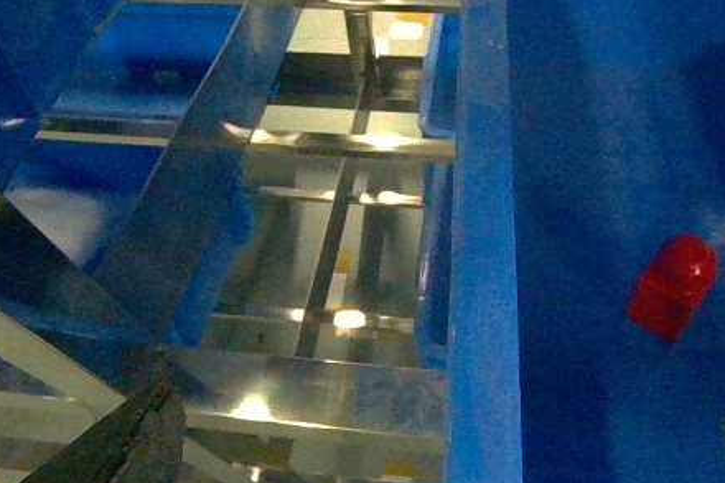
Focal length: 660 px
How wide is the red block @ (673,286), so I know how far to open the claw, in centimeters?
3.1 centimeters
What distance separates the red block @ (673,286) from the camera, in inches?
13.0 inches
